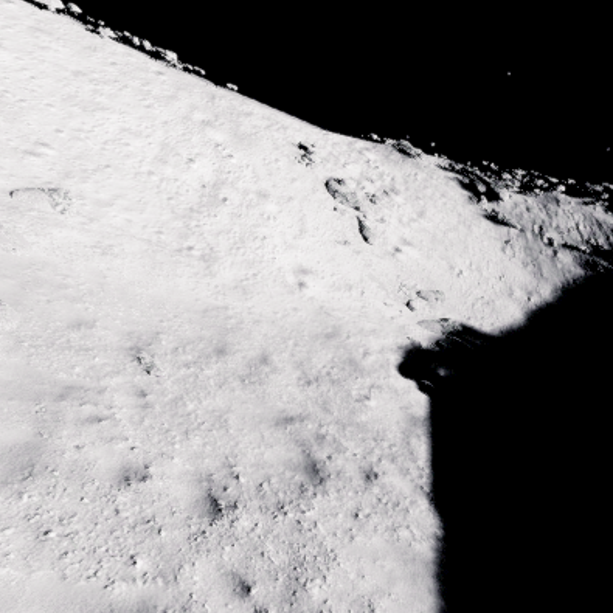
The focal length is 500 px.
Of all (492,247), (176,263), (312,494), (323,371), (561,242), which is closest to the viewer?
(312,494)

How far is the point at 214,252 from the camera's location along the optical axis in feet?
57.2

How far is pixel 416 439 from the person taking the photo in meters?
11.1

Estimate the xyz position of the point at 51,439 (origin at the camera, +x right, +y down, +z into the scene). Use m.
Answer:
(-3.14, 1.65, 6.70)

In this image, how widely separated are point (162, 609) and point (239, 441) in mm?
3745

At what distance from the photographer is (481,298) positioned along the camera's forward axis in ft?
79.5

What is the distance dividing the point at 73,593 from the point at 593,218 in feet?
129

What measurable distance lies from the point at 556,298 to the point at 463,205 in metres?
10.1

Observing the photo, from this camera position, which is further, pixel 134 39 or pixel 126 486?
pixel 134 39

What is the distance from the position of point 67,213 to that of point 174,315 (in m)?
4.89

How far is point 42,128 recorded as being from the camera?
17610 millimetres

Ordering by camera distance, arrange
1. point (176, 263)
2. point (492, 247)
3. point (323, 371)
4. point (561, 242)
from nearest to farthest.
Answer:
point (323, 371) → point (176, 263) → point (492, 247) → point (561, 242)

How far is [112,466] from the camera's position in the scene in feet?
21.9

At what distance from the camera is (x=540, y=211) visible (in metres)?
34.8

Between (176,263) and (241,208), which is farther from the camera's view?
(241,208)

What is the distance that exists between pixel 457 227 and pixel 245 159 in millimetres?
13834

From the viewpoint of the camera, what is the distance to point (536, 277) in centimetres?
2808

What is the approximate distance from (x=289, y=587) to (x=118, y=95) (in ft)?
75.4

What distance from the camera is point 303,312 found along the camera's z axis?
53.0ft

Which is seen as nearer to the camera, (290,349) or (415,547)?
(415,547)

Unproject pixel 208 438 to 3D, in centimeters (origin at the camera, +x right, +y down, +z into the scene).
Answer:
(-151, 209, 828)

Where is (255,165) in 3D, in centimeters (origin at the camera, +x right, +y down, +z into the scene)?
(-251, -731, 2568)

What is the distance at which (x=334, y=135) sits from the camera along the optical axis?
35.2m
